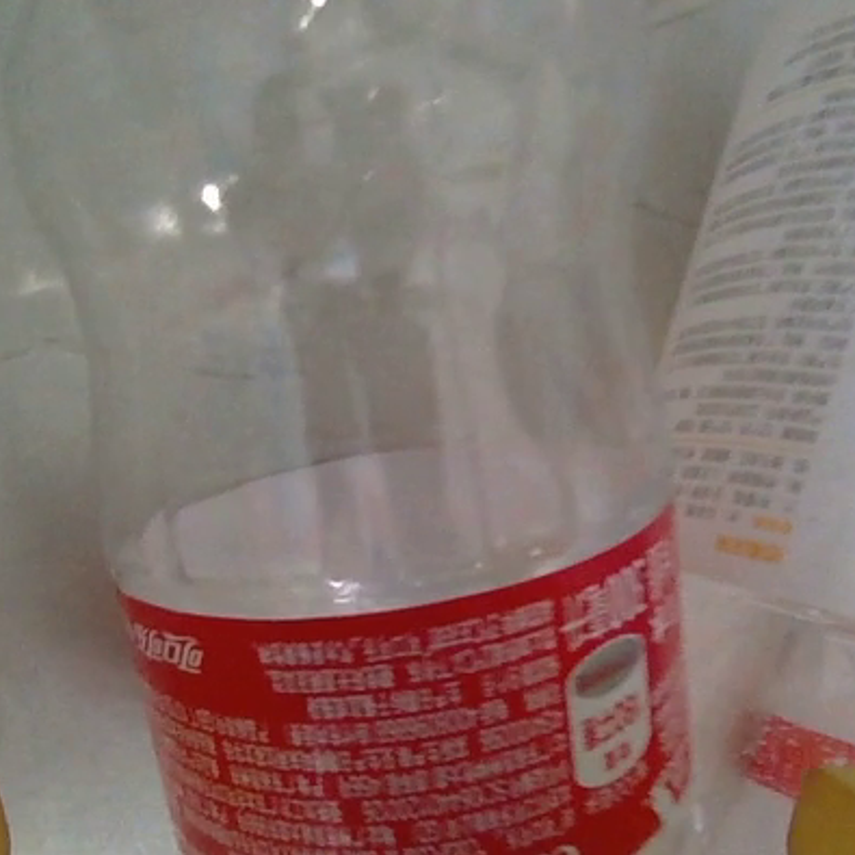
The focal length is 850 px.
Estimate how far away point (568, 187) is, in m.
0.145
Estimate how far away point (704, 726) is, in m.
0.184
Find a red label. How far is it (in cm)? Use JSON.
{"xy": [403, 711], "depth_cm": 6.8}
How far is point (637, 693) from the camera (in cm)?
7.7
